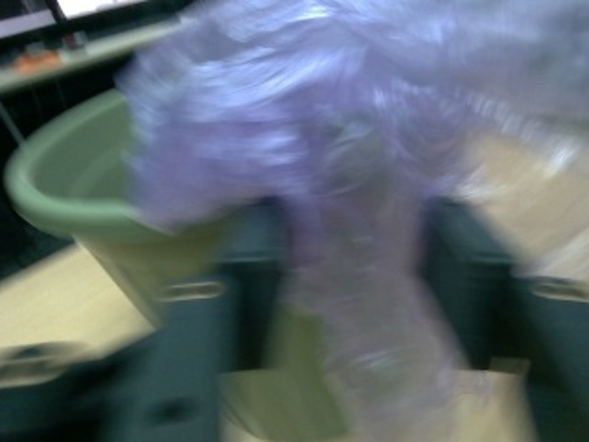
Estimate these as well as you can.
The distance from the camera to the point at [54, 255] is 177 cm.
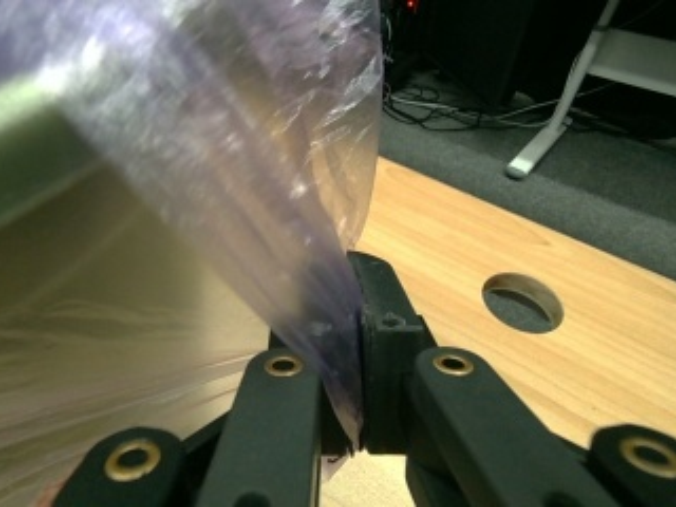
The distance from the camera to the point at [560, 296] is 31 cm.
